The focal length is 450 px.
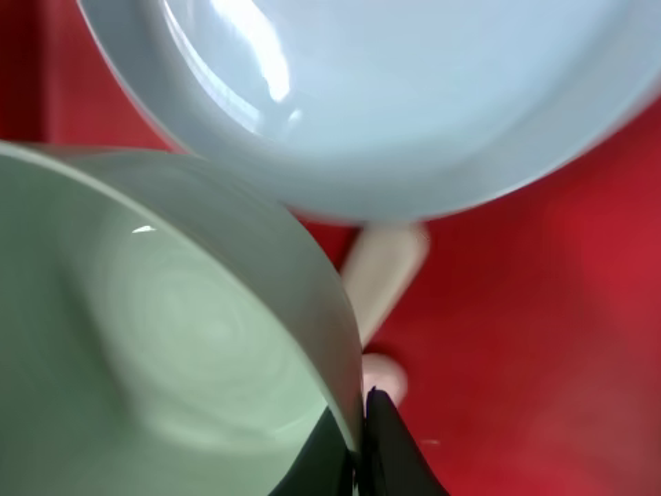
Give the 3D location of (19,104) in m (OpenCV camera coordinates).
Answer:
(-0.118, -0.055, 0.177)

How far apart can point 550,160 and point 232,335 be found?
10.5cm

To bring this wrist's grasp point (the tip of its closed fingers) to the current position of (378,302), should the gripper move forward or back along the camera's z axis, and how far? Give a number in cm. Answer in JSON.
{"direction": "forward", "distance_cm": 6.9}

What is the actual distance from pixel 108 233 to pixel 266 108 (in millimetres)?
64

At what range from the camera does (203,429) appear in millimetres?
140

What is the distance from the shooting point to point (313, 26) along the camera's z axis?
141 millimetres

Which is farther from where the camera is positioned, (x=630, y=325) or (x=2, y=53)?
(x=2, y=53)

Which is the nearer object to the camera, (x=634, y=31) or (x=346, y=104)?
(x=634, y=31)

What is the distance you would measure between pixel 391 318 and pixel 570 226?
6.9 cm

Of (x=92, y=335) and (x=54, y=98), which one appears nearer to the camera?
(x=92, y=335)

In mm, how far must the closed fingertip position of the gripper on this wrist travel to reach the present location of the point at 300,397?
37

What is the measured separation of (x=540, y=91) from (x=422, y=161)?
0.131 feet

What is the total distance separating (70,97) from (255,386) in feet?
0.439

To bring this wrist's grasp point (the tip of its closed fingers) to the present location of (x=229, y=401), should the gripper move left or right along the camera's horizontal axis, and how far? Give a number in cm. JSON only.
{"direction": "left", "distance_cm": 3.7}

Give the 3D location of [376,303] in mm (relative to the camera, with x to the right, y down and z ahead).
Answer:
(17, 20, 164)

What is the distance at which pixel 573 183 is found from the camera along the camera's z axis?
5.25 inches

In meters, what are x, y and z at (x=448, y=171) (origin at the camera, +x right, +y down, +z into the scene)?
(0.038, -0.024, 0.141)

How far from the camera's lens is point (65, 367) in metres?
0.135

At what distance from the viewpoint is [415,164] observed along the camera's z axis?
0.144 metres

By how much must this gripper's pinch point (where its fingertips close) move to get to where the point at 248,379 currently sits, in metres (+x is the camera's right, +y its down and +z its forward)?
(-0.030, 0.004, 0.039)

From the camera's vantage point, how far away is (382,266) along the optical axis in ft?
0.524

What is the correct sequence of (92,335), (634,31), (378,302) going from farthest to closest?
(378,302), (92,335), (634,31)

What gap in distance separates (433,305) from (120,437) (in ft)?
0.354

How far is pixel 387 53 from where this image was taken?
137 mm

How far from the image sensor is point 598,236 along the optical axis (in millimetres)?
135

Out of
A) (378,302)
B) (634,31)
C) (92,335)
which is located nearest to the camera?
(634,31)

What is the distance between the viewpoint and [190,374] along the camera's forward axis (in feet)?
0.454
